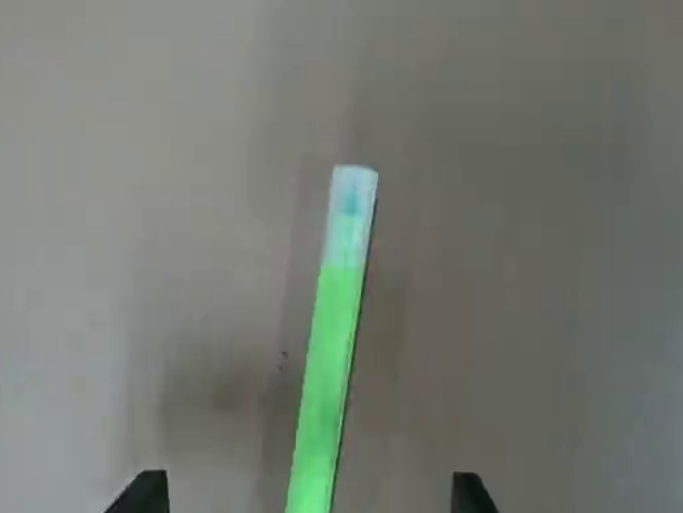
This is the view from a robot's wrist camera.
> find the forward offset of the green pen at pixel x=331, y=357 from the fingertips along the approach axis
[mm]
17 mm
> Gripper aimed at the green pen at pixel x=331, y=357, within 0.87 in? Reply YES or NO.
NO
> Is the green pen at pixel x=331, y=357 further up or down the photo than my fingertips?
up
